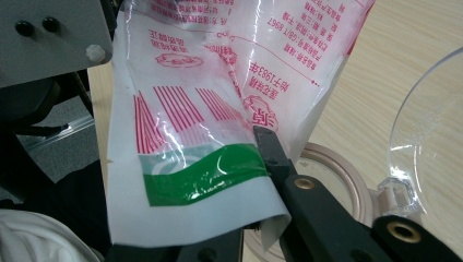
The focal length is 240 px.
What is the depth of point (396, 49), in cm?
33.4
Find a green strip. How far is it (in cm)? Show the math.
Pixel: (232, 165)
Opposite edges: (148, 195), (260, 156)
Apparent span = sqrt((260 - 148)**2 + (195 - 156)**2) = 119 px
Actual span ~ 3.7 cm
Depth = focal length * actual span / apparent span = 240 * 3.7 / 119 = 7.5 cm
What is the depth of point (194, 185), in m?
0.069
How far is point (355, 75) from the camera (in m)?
0.317
